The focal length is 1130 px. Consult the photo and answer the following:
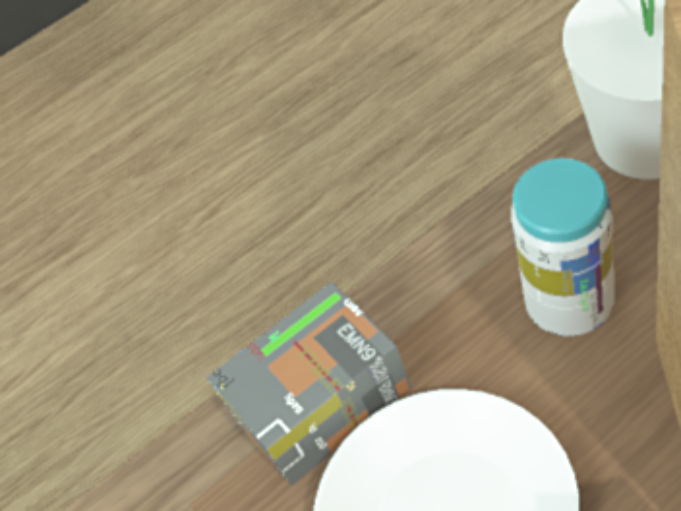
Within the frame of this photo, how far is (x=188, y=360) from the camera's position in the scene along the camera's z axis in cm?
192.3

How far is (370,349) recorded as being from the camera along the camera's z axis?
0.797 m

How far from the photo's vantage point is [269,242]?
202.4cm

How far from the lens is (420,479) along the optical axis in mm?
801

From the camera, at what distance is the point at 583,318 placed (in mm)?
817

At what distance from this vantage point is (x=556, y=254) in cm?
74.9

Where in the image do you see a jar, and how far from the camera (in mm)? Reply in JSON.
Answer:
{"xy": [563, 244], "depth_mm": 744}

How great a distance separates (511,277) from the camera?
34.78 inches
